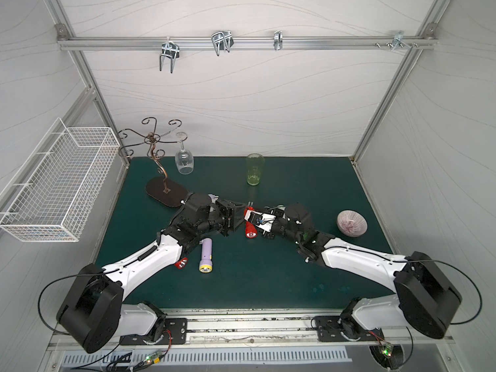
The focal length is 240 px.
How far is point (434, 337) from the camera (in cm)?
43.9
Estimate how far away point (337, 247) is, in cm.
59.3
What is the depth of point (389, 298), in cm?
55.3
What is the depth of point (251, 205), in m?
0.798
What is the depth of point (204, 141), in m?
1.181
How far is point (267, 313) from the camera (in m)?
0.811
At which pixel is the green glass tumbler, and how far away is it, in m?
(255, 161), 1.069 m
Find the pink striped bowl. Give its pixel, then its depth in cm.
(352, 223), 98.4 cm
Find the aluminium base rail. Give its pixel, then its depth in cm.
(211, 329), 76.2 cm
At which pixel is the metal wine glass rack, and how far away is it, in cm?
(168, 192), 108.6 cm
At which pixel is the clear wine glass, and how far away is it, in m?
(185, 160), 0.914 m
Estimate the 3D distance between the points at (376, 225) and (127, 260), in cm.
96.6
